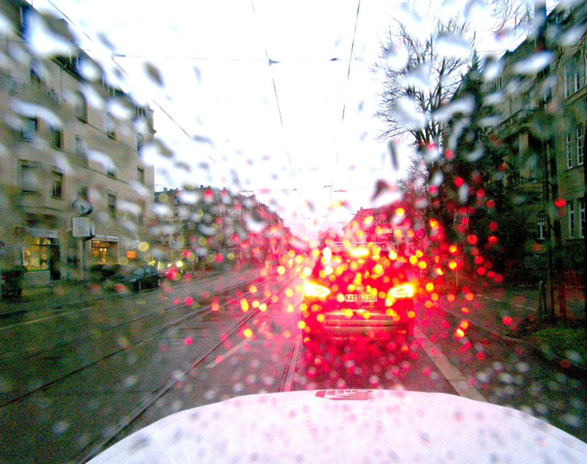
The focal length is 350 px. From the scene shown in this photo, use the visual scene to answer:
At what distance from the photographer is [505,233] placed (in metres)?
14.9

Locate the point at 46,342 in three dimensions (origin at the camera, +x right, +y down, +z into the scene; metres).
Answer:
(-4.72, 2.16, 7.48)

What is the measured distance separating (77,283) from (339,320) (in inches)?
1031

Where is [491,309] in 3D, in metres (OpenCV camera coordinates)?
(5.71, 2.17, 9.34)

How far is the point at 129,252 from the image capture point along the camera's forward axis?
36.8m

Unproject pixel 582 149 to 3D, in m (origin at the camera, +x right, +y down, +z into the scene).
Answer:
(4.78, -1.36, 5.34)

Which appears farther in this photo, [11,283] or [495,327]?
[11,283]

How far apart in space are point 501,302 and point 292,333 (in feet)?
26.9

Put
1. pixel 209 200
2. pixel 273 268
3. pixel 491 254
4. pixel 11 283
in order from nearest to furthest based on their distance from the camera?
pixel 491 254 → pixel 11 283 → pixel 273 268 → pixel 209 200

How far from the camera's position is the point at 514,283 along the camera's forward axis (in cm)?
1480

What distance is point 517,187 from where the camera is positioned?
2074cm

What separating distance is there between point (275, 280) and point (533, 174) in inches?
1286

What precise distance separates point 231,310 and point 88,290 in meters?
14.1

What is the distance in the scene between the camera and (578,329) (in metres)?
5.04

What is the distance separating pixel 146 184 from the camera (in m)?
39.3

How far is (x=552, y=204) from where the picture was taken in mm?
6100

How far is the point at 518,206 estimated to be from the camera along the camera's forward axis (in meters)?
20.5

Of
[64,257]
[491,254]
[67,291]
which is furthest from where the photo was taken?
[64,257]

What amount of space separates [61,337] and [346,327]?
20.9ft

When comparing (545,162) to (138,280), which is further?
(138,280)

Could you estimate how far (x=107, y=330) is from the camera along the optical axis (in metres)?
8.44

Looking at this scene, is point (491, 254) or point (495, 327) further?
point (491, 254)

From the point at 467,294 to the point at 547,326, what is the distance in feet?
23.1
